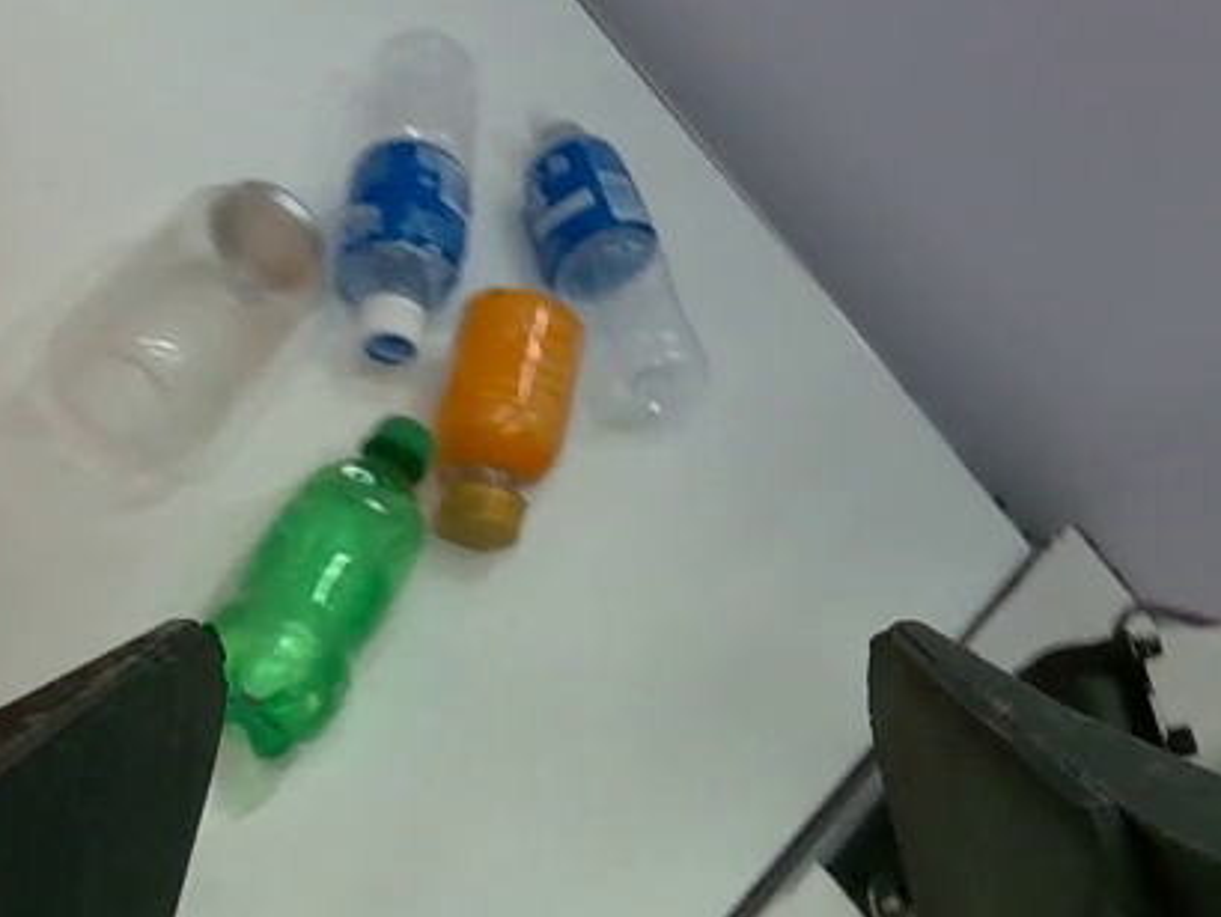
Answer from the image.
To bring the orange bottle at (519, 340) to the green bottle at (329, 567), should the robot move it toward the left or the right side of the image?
Left
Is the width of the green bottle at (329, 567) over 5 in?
Nope
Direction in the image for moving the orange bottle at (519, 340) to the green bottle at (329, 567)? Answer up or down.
Down
